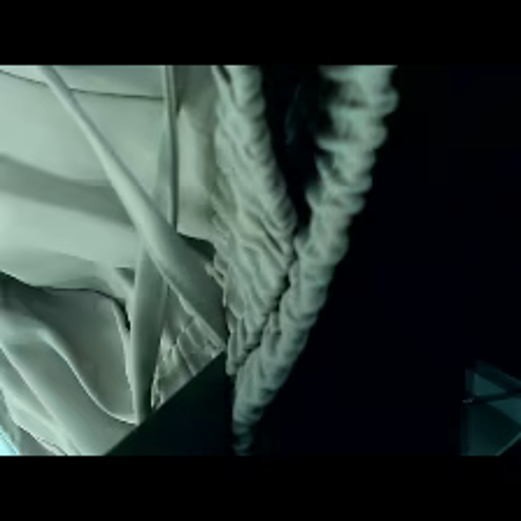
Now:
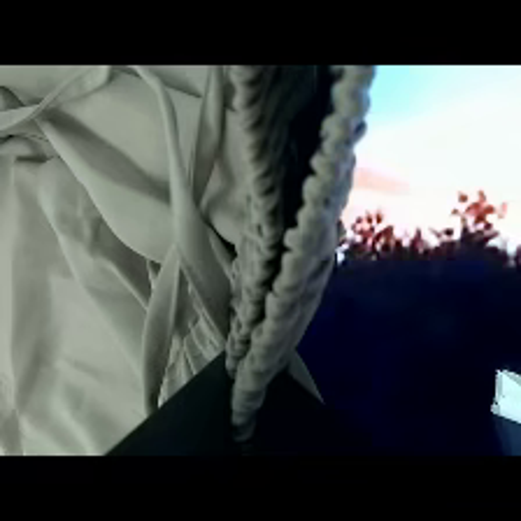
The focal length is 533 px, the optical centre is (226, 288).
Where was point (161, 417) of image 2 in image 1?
on the gripper
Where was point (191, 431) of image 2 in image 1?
on the gripper
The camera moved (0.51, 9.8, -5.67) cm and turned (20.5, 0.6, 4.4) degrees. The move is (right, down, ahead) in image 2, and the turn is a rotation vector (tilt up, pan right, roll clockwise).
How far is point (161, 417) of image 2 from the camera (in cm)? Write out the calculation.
Match in image 1: it moves with the camera, so can't triangulate
Depth by eye ~ 11.8 cm
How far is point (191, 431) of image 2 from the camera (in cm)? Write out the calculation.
Match in image 1: it moves with the camera, so can't triangulate
Depth by eye ~ 11.0 cm
